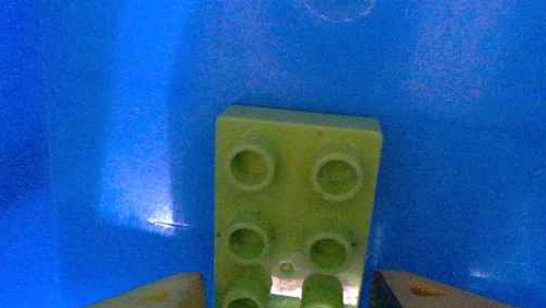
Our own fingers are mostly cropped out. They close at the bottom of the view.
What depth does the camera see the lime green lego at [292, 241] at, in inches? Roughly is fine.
3 inches
